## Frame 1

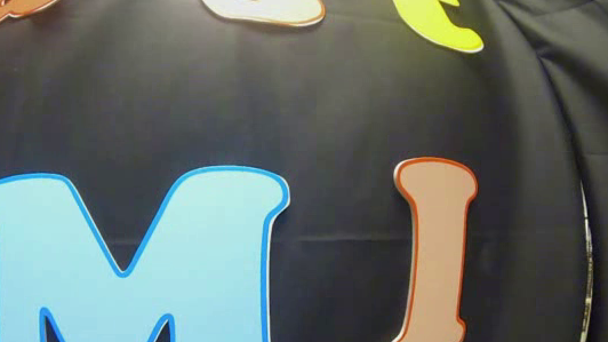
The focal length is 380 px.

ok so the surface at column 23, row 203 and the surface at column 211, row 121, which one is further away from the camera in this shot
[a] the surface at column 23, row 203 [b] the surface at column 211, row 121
b
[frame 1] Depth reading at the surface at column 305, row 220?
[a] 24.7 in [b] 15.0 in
b
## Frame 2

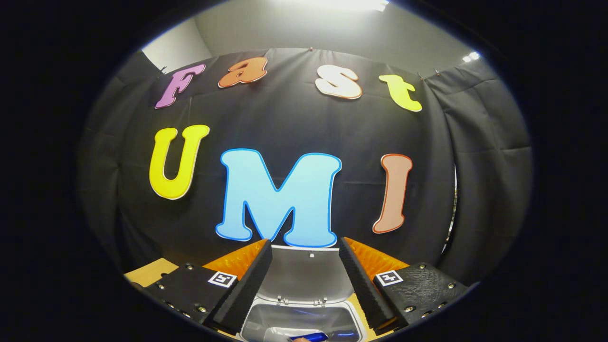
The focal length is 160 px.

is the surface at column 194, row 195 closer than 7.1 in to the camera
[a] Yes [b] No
b
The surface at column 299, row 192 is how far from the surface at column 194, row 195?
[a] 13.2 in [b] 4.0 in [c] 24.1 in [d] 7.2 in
a
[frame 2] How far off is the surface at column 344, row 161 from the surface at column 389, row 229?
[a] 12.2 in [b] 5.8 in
a
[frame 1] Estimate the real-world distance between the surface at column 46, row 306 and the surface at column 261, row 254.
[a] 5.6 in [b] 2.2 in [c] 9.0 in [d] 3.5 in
c
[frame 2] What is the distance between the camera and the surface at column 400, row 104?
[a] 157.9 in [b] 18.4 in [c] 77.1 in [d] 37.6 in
b
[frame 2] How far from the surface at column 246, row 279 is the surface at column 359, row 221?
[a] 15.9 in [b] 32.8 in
a
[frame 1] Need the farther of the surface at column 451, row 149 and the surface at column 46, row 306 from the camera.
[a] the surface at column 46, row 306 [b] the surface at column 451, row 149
b
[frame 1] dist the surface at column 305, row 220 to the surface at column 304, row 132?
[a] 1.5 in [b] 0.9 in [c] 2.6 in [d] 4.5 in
d
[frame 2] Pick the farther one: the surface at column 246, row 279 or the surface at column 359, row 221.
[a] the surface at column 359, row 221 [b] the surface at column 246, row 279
a
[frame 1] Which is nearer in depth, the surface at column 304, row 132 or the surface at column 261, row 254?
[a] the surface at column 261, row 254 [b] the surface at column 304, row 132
a
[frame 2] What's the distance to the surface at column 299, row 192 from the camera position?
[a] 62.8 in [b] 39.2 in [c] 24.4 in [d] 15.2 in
d
